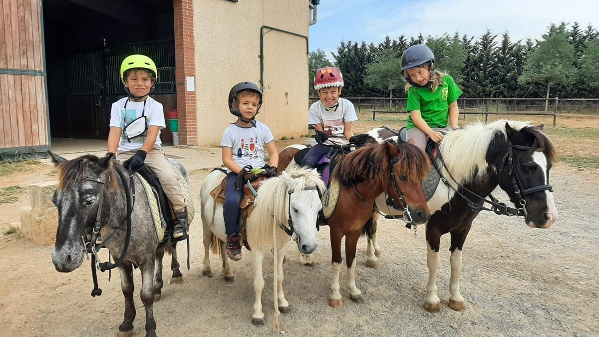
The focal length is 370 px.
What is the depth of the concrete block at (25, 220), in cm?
452.7
